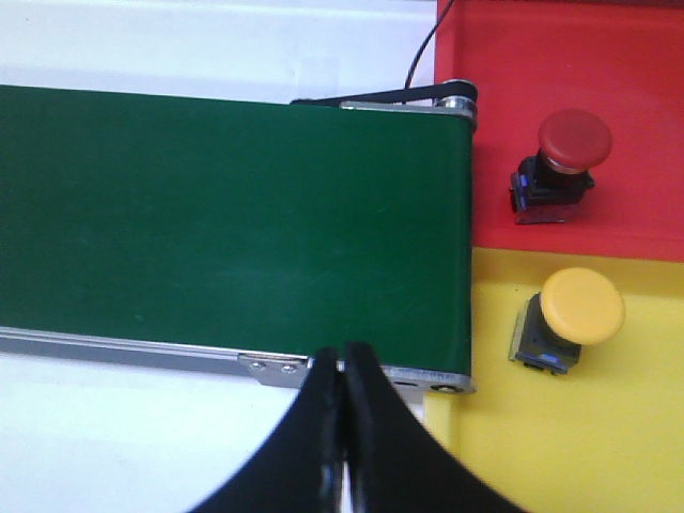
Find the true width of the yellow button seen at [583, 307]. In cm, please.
3.6

